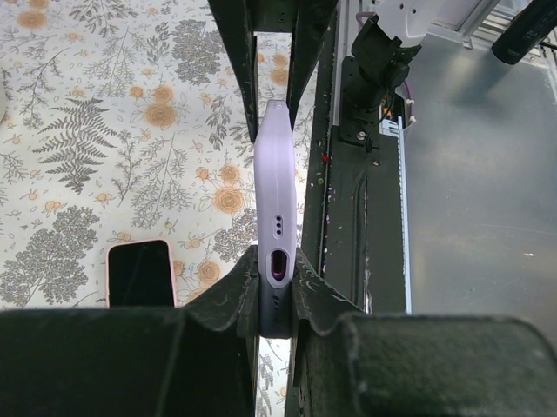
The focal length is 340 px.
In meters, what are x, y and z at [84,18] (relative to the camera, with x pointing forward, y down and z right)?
(0.554, -0.319, -0.322)

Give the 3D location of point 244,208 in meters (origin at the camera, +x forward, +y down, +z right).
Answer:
(0.475, -0.005, -0.050)

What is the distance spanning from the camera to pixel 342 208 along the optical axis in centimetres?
50.8

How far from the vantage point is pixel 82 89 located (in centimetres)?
49.8

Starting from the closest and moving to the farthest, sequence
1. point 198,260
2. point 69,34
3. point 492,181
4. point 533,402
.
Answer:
point 533,402, point 198,260, point 69,34, point 492,181

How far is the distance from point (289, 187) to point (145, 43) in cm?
58.4

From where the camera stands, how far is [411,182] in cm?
55.5

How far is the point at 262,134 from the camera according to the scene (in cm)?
10.3

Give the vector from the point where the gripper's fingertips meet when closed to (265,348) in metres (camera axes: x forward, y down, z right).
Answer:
(0.256, 0.145, -0.015)

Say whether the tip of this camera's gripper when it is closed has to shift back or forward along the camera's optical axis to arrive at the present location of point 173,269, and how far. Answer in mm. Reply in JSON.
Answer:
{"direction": "forward", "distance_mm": 263}

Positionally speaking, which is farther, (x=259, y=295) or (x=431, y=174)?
(x=431, y=174)

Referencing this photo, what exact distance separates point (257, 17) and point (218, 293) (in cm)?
19.5

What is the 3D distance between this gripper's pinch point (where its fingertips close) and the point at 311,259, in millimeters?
324

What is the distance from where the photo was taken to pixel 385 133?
0.59 m

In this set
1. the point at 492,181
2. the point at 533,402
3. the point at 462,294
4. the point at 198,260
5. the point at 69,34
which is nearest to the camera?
the point at 533,402

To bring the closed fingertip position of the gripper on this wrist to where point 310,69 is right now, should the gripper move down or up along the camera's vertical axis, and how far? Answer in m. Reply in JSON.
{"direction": "up", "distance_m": 0.103}

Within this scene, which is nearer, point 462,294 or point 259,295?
point 259,295

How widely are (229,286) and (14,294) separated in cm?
39.9

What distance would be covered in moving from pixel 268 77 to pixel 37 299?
466 millimetres

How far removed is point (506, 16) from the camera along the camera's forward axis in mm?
829

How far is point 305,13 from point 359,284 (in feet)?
1.19

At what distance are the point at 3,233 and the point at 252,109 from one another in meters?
0.37

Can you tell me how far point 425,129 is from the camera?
613mm

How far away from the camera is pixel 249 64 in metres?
0.20

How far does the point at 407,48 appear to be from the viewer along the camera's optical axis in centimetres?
46.3

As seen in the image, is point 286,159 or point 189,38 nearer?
point 286,159

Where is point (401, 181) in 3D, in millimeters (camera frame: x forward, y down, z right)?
(551, -50, 198)
